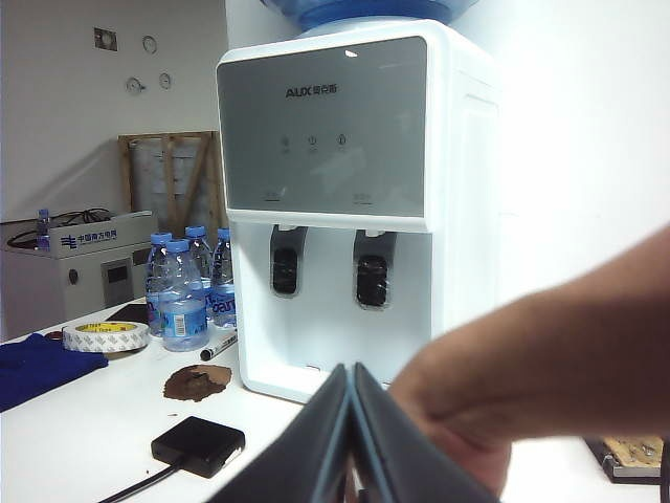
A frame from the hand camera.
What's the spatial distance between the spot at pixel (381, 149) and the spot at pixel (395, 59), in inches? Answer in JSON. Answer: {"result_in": 2.9}
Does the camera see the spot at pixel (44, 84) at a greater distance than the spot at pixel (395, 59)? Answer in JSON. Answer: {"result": true}
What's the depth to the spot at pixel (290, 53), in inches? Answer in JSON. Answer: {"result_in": 17.5}
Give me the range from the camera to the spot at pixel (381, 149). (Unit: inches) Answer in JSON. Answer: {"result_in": 16.4}
